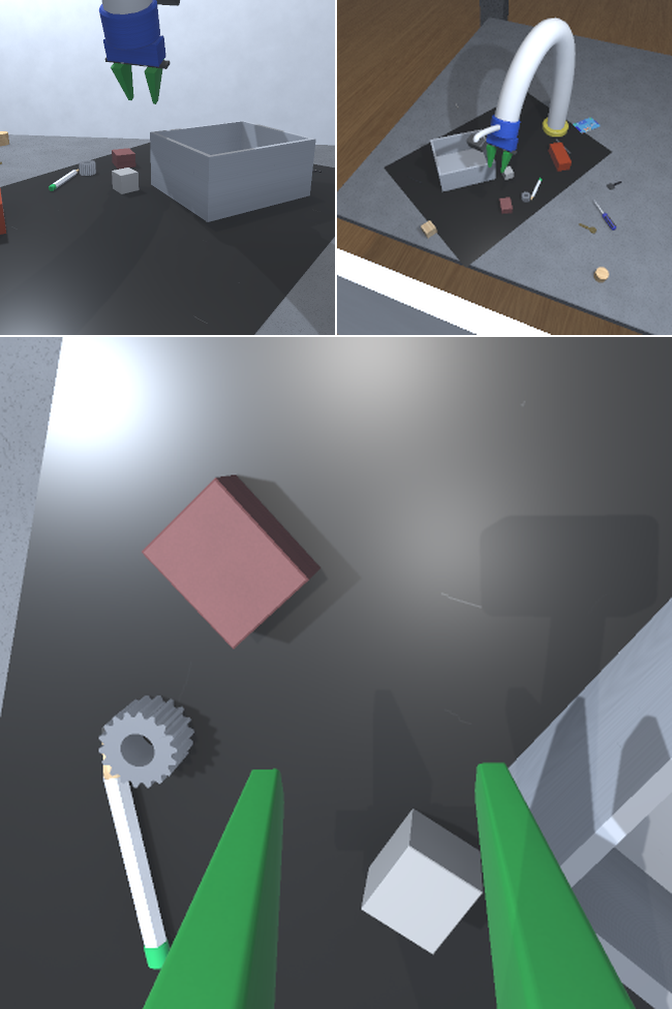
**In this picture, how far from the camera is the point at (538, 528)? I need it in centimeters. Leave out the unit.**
24.1

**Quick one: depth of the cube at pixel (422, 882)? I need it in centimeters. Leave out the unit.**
24.8

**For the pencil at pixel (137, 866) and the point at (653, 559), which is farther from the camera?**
pencil at pixel (137, 866)

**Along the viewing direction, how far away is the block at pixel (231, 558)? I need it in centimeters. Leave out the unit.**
23.2

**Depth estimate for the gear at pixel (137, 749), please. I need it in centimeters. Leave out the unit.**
27.0

